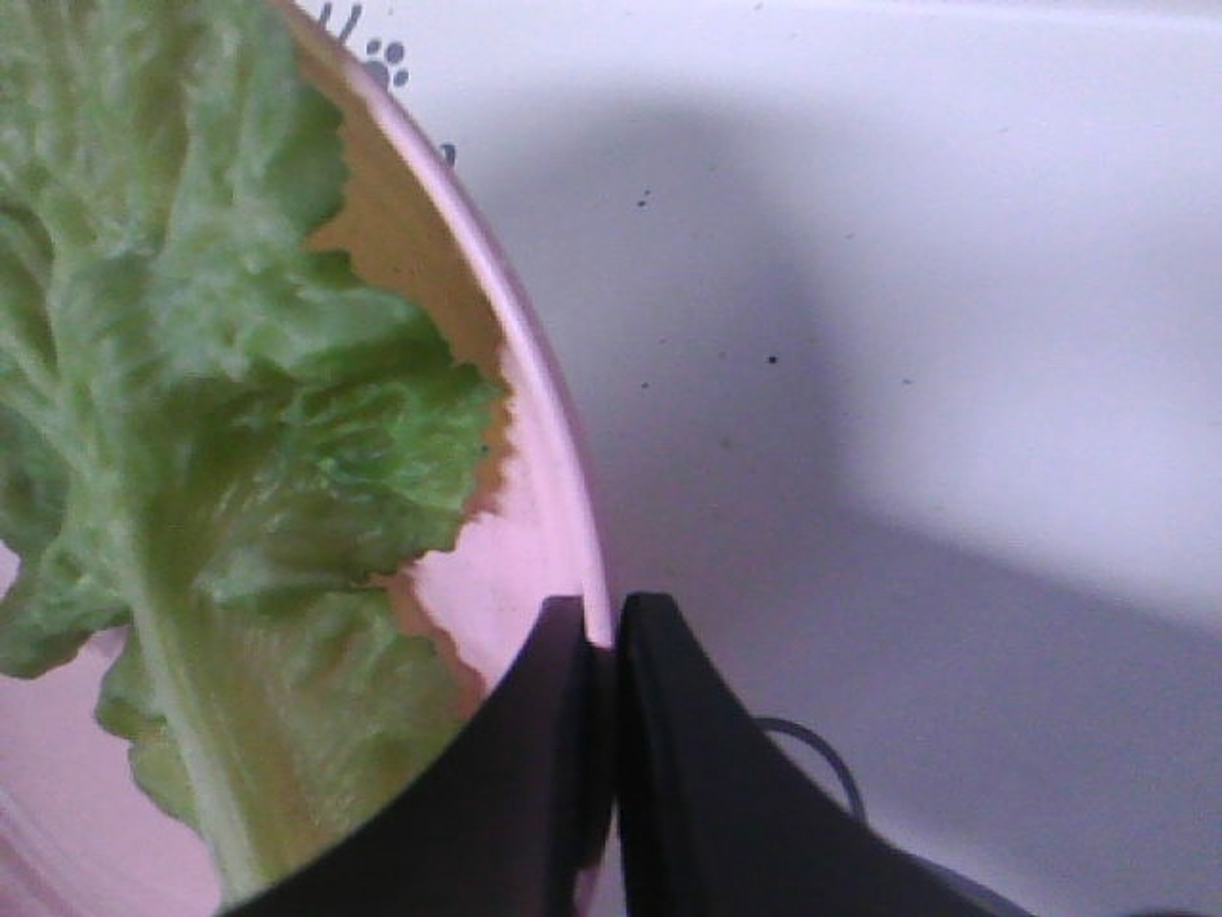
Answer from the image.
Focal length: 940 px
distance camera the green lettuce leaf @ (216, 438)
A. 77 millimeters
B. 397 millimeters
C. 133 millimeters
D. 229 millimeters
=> C
